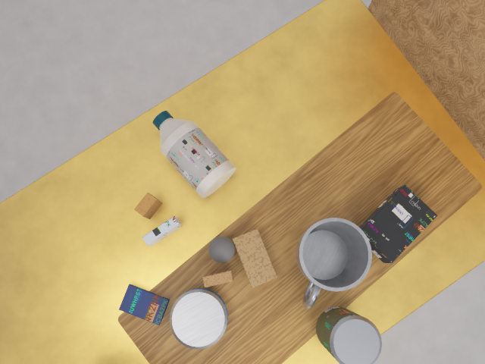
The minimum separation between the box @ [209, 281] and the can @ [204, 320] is 0.004 m.
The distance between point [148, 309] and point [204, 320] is 0.093 m.
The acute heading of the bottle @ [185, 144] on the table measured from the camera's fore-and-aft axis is 41 degrees.
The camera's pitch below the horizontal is 80 degrees.
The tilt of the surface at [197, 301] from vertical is 90 degrees.
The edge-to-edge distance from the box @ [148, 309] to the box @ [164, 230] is 0.066 m.
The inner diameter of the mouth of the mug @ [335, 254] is 0.088 m.
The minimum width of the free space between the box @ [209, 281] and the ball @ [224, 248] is 0.013 m.
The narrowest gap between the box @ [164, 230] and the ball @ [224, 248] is 0.054 m.
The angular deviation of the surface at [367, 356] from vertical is 90 degrees.
